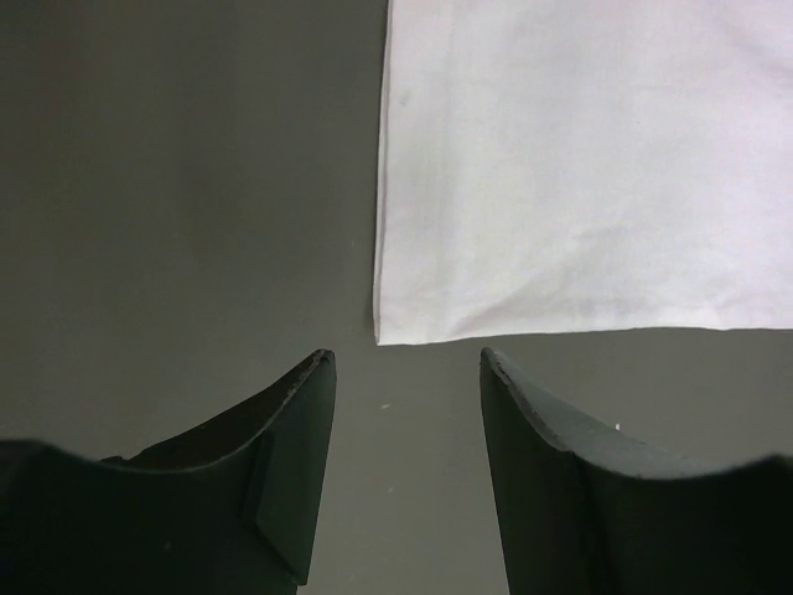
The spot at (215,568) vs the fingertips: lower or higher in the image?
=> lower
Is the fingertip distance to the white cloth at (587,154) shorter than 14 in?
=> yes
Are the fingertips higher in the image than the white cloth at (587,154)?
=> no
